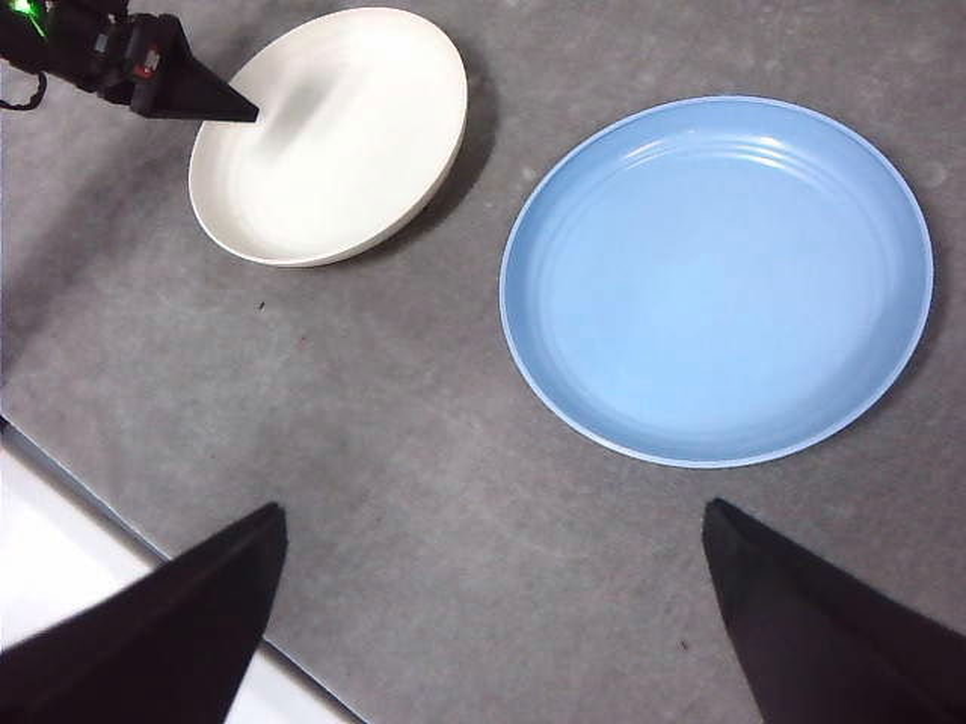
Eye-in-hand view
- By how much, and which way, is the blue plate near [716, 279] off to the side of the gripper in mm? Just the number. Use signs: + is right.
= 112
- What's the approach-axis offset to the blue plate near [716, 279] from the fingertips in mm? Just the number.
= 233
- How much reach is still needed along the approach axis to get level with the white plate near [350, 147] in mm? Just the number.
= 375
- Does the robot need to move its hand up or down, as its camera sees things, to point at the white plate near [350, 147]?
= up
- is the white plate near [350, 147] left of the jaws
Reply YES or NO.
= YES
